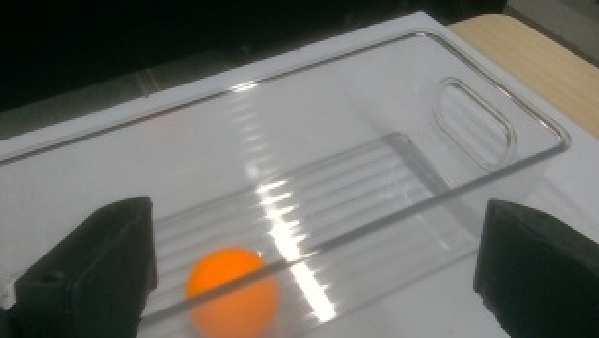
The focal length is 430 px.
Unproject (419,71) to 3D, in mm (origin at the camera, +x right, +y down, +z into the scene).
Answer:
(66, -53, 243)

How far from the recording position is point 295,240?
8.96 inches

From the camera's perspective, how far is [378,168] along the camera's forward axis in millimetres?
262

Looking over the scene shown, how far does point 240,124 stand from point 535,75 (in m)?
0.267

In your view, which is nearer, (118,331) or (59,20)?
(118,331)

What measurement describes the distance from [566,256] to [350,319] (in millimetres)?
141

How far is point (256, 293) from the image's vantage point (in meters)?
0.144

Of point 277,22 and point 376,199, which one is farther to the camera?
point 277,22

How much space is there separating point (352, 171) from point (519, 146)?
0.091 metres

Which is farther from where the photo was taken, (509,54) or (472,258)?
(509,54)

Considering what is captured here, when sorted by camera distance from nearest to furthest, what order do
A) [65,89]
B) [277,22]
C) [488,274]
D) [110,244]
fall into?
[110,244]
[488,274]
[65,89]
[277,22]

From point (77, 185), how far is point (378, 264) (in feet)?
0.471

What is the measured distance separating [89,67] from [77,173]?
1.163 metres

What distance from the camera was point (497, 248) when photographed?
0.091 metres

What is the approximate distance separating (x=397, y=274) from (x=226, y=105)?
0.380ft

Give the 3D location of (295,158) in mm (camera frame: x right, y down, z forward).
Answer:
(-3, -6, 262)

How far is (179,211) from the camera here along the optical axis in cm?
24.1

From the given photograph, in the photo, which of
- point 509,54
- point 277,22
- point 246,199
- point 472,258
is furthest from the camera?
point 277,22

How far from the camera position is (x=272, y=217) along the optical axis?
0.781 ft

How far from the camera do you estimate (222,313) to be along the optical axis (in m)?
0.145

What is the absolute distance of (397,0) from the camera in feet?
4.618

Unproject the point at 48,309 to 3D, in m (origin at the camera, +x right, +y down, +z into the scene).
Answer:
(-0.037, 0.021, 0.059)

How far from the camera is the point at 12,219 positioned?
7.59 inches
